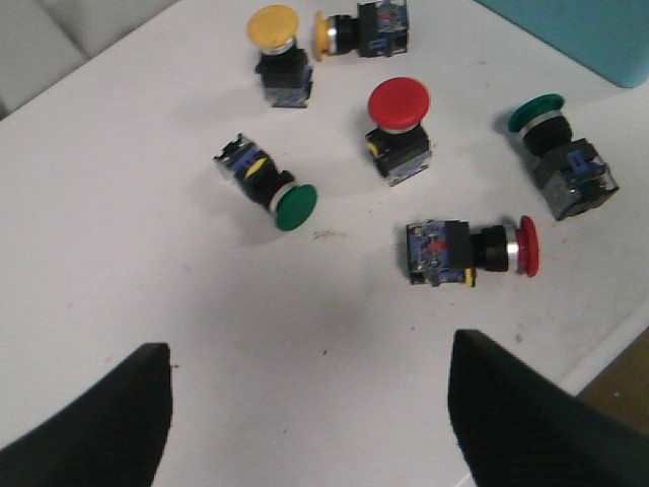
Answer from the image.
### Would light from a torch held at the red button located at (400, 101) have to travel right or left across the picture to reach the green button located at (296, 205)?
left

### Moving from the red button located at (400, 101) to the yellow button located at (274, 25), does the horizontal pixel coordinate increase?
no

